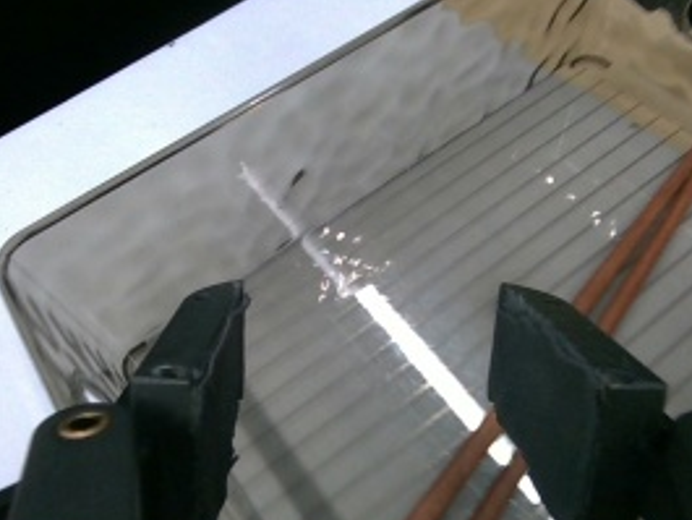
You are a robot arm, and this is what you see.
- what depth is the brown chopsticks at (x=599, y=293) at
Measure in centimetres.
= 20.8
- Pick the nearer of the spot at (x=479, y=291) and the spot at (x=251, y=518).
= spot at (x=251, y=518)
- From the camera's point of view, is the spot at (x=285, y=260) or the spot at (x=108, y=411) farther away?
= spot at (x=285, y=260)
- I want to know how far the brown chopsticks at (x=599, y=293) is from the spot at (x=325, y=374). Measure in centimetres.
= 10.2
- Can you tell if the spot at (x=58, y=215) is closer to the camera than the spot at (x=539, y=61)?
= Yes.
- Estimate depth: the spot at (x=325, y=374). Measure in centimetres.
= 20.2
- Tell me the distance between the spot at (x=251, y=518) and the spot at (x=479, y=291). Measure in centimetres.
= 11.3
